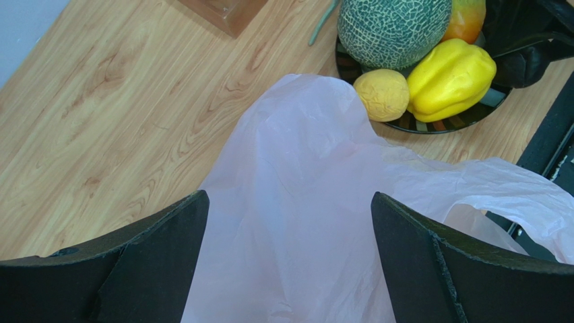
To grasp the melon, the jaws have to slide right.
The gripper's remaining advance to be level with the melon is twenty centimetres.
